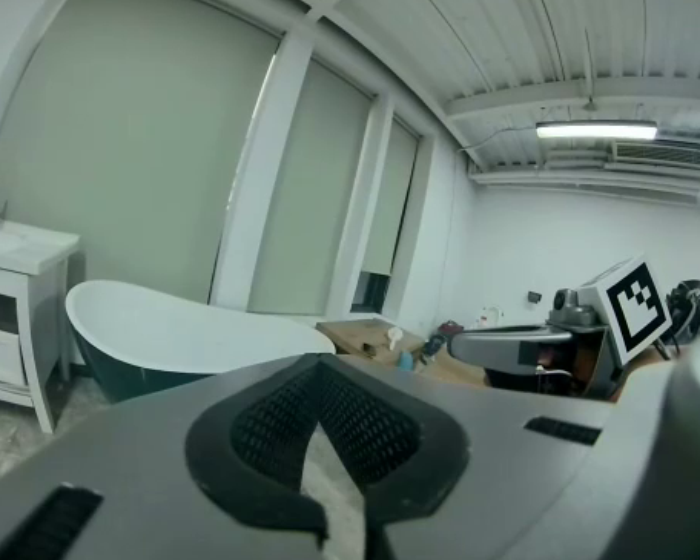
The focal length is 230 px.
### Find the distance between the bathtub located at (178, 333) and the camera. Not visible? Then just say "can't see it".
1.03 meters

